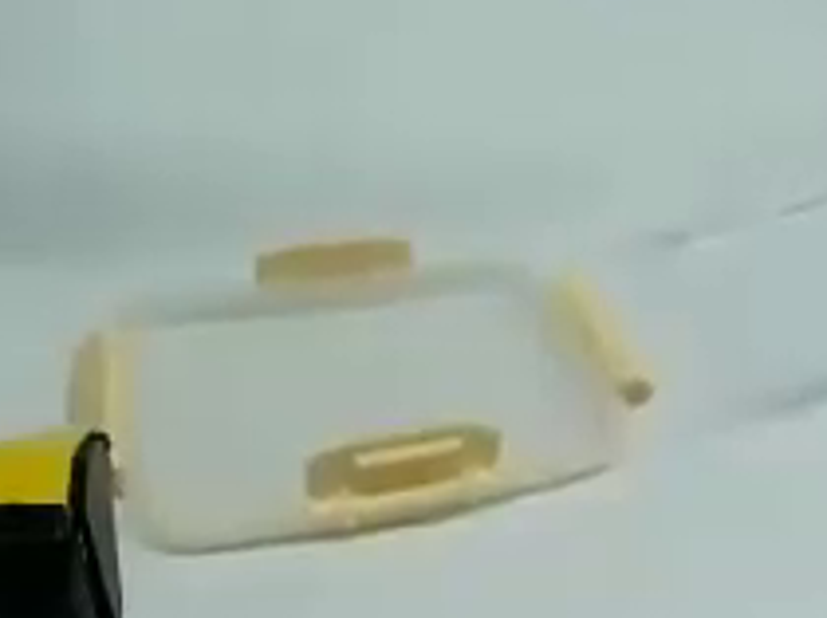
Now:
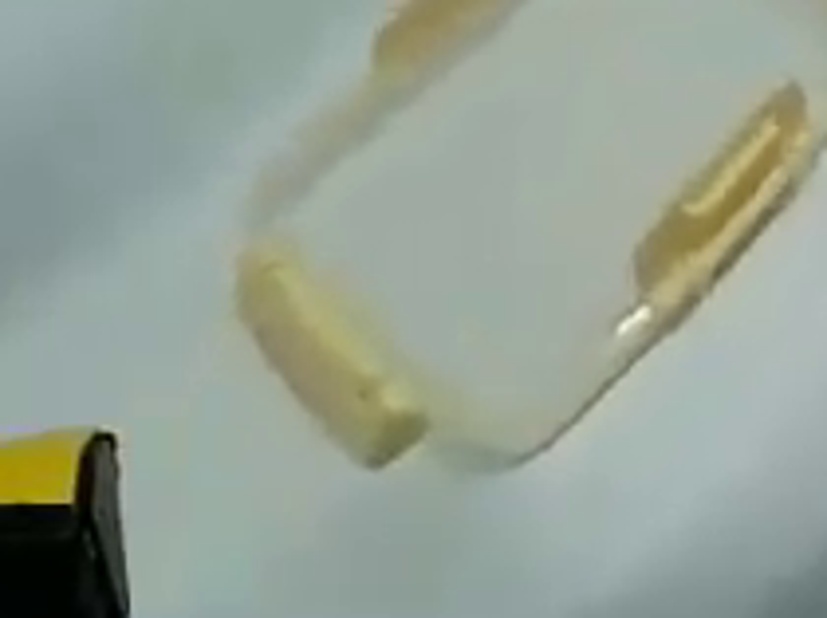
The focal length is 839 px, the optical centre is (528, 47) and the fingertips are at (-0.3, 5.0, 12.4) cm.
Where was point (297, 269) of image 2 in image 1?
[123, 360]
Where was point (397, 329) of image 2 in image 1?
[144, 427]
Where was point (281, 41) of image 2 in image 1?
[213, 232]
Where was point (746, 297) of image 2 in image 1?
[386, 551]
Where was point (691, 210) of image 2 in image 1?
[359, 459]
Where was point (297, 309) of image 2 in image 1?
[103, 377]
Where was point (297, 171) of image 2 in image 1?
[169, 311]
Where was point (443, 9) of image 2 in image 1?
[313, 270]
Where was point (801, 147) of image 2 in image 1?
[485, 481]
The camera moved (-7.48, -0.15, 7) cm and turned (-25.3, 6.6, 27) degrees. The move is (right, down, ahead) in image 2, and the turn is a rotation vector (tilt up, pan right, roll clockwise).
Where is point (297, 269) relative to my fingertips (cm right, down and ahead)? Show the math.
Match in image 1: (123, 360)
Lens distortion: too large to triangulate
Depth ≈ 21.3 cm
Right of the camera ≈ -6.2 cm
Down from the camera ≈ 5.9 cm
From the fingertips = (right, down, depth) − fingertips = (-6.2, 5.9, 21.3) − (-0.3, 5.0, 12.4) = (-5.9, 0.9, 8.9) cm
Would the fingertips close on that exact spot? no
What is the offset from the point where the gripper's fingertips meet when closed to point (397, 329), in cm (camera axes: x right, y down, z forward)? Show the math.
Match in image 1: (144, 427)
Lens distortion: too large to triangulate
Depth ≈ 20.3 cm
Right of the camera ≈ -3.3 cm
Down from the camera ≈ 7.2 cm
From the fingertips = (right, down, depth) − fingertips = (-3.3, 7.2, 20.3) − (-0.3, 5.0, 12.4) = (-3.0, 2.2, 7.9) cm
Would the fingertips close on that exact spot? no
